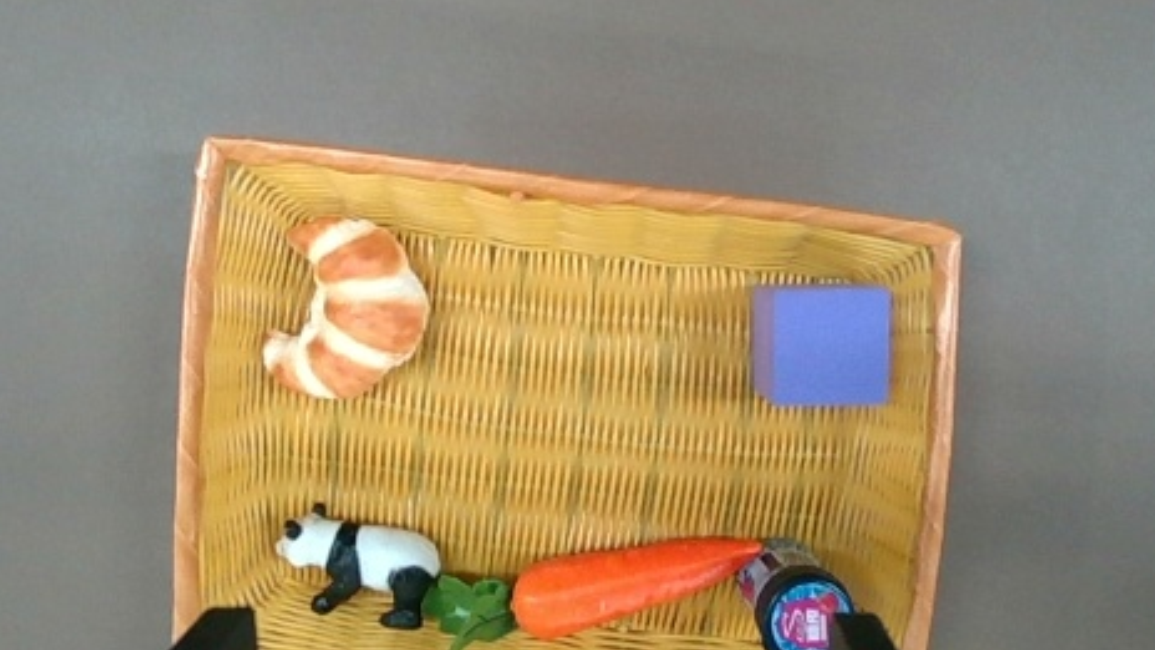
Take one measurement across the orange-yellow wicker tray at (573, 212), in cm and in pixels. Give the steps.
Actual span ≈ 39.6 cm
Edges: (179, 405), (946, 490)
Span in pixels = √((946 − 179)² + (490 − 405)²) = 772 px
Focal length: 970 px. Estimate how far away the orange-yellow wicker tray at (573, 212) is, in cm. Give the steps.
Distance = focal length × actual span ÷ span in pixels = 970 × 39.6 ÷ 772 = 49.8 cm
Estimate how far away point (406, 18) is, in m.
0.546
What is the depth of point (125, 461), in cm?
55.5
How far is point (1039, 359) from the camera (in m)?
0.570
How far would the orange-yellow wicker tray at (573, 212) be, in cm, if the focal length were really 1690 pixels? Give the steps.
Distance = focal length × actual span ÷ span in pixels = 1690 × 39.6 ÷ 772 = 86.7 cm
